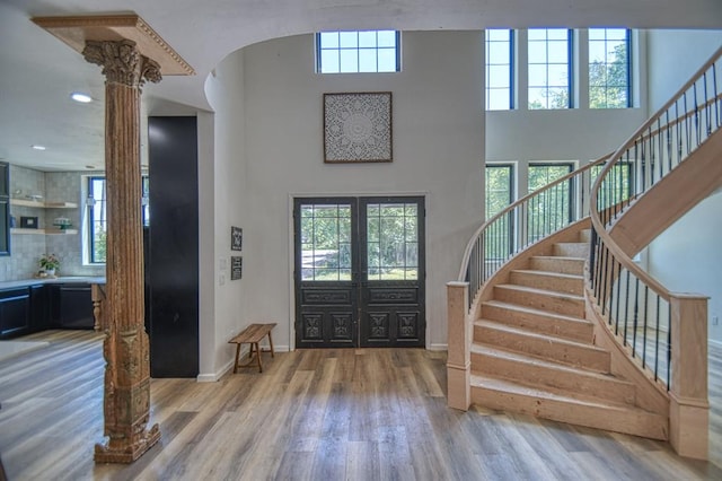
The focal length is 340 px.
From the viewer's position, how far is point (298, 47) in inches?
194

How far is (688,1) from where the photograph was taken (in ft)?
6.88

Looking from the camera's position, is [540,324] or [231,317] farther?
[231,317]

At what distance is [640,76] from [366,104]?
4.88 meters

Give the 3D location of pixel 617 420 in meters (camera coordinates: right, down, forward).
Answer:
(2.00, 1.40, 2.69)

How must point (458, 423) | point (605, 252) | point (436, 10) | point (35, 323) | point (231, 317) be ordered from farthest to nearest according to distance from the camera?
point (35, 323) > point (231, 317) > point (605, 252) > point (458, 423) > point (436, 10)

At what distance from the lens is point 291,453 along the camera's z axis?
8.00 ft

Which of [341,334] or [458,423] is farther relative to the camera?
[341,334]

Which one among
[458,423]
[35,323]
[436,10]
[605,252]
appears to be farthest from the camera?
[35,323]

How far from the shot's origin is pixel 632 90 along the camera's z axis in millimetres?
5977

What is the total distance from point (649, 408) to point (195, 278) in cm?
424

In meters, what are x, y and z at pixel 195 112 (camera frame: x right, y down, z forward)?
(-1.78, -1.38, 3.71)

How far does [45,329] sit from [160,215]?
4.01m

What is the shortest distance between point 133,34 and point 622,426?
4.47m

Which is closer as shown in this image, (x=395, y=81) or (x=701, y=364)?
(x=701, y=364)

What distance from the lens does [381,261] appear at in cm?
493

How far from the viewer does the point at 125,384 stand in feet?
7.70

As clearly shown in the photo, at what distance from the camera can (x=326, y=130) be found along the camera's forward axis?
4910mm

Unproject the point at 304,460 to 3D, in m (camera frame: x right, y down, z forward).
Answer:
(-0.39, 1.50, 2.36)

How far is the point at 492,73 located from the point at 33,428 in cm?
731

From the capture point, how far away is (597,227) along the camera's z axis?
338 cm

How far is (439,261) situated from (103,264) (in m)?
6.03

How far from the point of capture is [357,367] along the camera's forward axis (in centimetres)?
415
